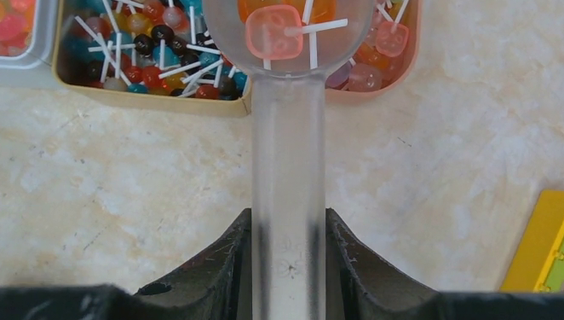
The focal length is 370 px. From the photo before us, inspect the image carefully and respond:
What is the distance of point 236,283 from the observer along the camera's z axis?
0.083 m

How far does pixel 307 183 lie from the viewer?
0.122 metres

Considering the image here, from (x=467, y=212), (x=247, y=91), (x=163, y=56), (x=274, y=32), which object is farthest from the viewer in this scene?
(x=467, y=212)

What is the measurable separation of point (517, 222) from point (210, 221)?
0.758ft

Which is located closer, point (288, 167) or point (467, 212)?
point (288, 167)

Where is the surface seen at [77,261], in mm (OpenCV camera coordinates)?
(-141, 70, 261)

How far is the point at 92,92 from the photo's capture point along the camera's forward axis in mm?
223

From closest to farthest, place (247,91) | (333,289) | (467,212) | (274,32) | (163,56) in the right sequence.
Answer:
(333,289), (274,32), (247,91), (163,56), (467,212)

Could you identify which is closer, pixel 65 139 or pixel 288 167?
pixel 288 167

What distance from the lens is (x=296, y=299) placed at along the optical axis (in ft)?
0.385

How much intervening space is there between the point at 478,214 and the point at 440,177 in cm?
4.1

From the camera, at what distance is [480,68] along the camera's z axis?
276mm

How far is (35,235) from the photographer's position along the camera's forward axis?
0.856 feet

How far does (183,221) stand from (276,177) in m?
0.162

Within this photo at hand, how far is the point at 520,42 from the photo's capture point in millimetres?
278

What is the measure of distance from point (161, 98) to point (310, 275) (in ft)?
0.490

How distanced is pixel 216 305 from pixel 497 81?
290 mm

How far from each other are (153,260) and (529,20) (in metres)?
0.338

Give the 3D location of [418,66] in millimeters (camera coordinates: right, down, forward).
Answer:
(104, -70, 275)

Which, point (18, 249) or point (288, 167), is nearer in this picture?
point (288, 167)

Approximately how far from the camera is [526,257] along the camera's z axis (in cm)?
25.6

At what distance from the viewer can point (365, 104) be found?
27.2 centimetres

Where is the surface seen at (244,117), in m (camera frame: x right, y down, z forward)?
(-0.026, -0.031, 0.269)
